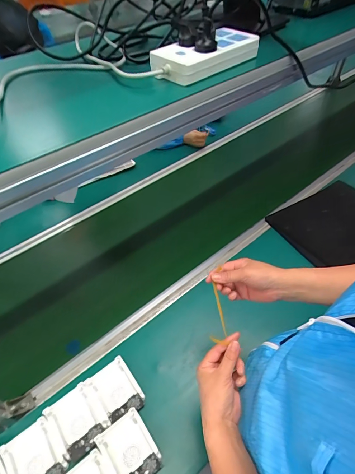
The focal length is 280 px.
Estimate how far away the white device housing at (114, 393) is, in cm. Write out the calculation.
Endpoints: (107, 364), (138, 410)
Physical span ≈ 11.8 cm
Span in pixels = √((138 − 107)² + (410 − 364)²) = 55 px
Distance from the camera = focal length × physical span ÷ span in pixels = 280 × 11.8 ÷ 55 = 60.1 cm
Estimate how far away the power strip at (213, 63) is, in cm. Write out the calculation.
Endpoints: (151, 70), (258, 36)
Physical span ≈ 19.2 cm
Span in pixels = √((258 − 151)² + (70 − 36)²) = 112 px
Distance from the camera = focal length × physical span ÷ span in pixels = 280 × 19.2 ÷ 112 = 48.0 cm
